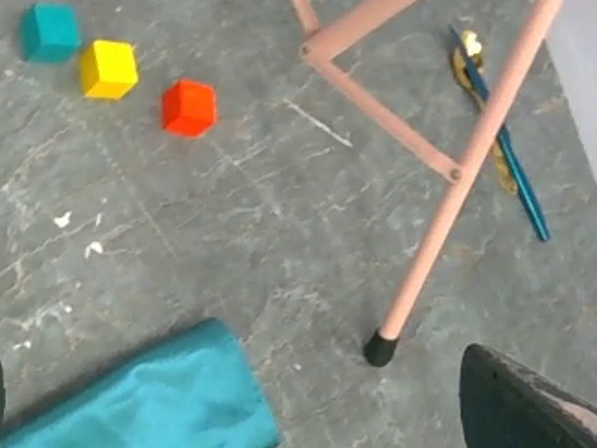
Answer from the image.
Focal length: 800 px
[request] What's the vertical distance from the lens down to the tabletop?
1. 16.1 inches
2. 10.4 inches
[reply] 1. 16.1 inches
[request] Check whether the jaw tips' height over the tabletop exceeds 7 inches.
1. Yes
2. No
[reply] 1. Yes
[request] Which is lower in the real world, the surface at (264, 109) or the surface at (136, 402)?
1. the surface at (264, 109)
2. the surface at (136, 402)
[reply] 1. the surface at (264, 109)
